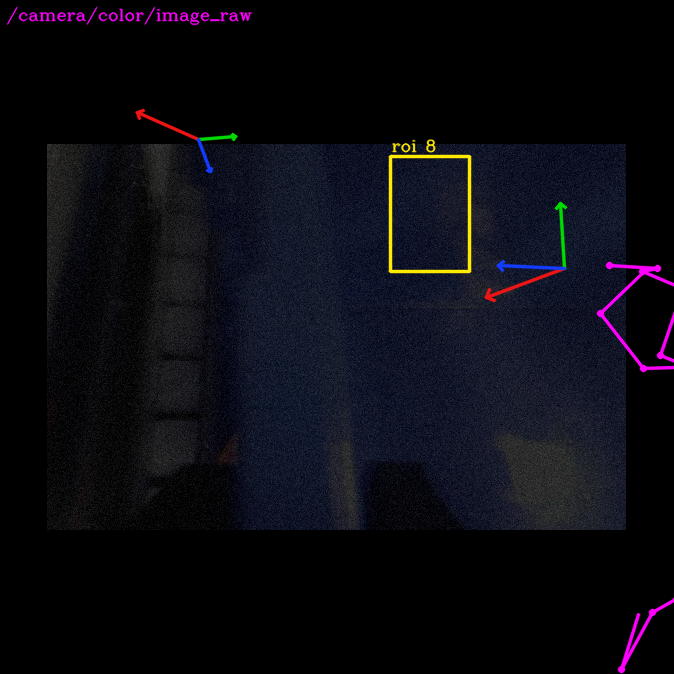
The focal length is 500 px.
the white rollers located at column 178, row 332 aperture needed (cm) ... 2.6
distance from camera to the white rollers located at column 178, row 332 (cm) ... 31.8
